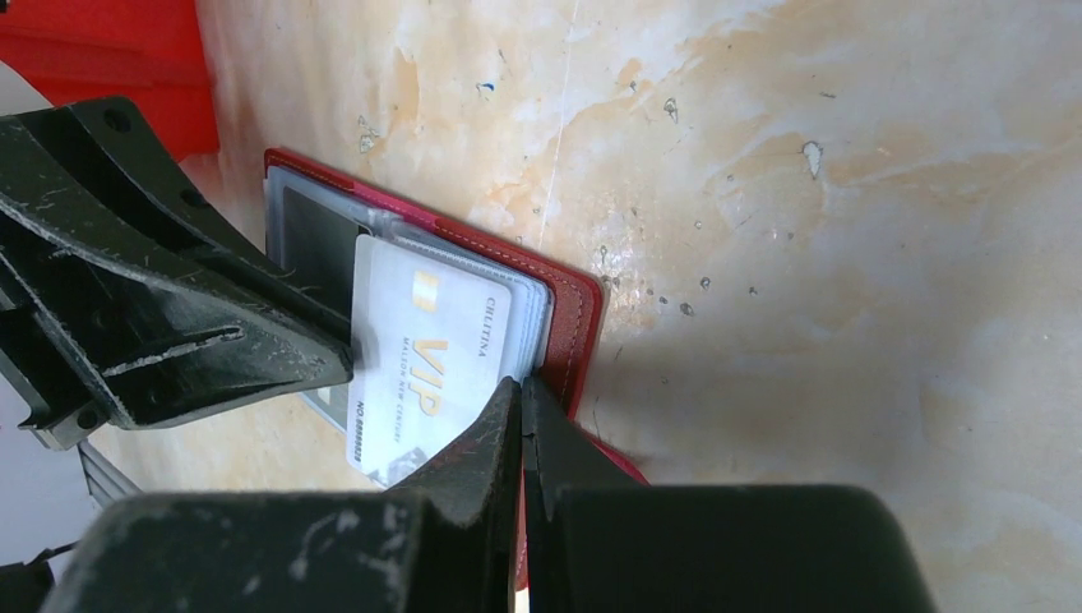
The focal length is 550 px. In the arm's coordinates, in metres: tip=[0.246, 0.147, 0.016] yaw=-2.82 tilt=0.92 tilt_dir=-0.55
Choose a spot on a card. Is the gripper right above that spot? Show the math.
Card: at (430, 309)
Where the gripper would land: (543, 379)
Gap right in the picture: about -0.030 m
Gap up in the picture: about 0.017 m
Picture right, in the arm's axes = (cos(yaw), sin(yaw)) = (cos(-2.82), sin(-2.82)) = (-0.949, -0.316)
Picture up, in the arm's axes = (-sin(yaw), cos(yaw)) = (0.316, -0.949)
Move = gap right * picture right + gap up * picture up = -0.030 * (-0.949, -0.316) + 0.017 * (0.316, -0.949) = (0.034, -0.007) m
Target = tip + move = (0.246, 0.147) + (0.034, -0.007) = (0.280, 0.140) m
Distance to move = sqrt(0.034^2 + (-0.007)^2) = 0.035 m
Lined up (within 0.02 m)? 0.035 >= 0.02, so no
